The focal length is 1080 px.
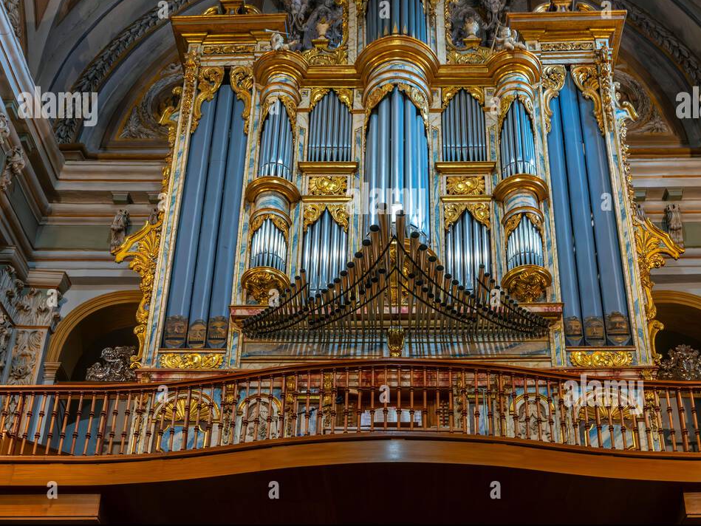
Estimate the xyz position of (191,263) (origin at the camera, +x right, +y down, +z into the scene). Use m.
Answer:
(-1.56, 0.00, 10.65)

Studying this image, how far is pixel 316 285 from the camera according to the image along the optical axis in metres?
10.3

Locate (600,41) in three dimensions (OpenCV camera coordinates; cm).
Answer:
(290, -258, 1240)

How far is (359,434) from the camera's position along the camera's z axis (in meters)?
7.91

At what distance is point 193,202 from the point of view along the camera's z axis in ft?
36.4

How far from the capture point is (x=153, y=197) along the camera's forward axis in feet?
45.0

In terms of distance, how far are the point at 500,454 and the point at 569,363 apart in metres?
2.10

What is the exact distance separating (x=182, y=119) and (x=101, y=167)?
100.0 inches

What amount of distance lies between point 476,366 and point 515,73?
4.49 m

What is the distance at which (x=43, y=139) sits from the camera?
43.7ft

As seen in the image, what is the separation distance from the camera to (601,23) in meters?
12.4

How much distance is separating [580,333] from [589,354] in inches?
9.9

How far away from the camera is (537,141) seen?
11.4 meters

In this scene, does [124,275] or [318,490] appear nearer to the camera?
[318,490]

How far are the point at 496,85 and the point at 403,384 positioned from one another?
436 centimetres

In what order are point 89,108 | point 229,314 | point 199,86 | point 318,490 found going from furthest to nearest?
point 89,108, point 199,86, point 229,314, point 318,490

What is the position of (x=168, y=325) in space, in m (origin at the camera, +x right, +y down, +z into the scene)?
(-1.70, 0.58, 10.19)

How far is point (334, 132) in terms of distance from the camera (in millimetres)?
11732

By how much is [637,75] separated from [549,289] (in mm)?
6310

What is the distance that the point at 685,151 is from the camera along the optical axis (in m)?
14.2

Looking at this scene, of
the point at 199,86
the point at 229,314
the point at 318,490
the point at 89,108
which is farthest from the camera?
the point at 89,108

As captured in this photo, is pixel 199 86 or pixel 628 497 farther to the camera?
pixel 199 86
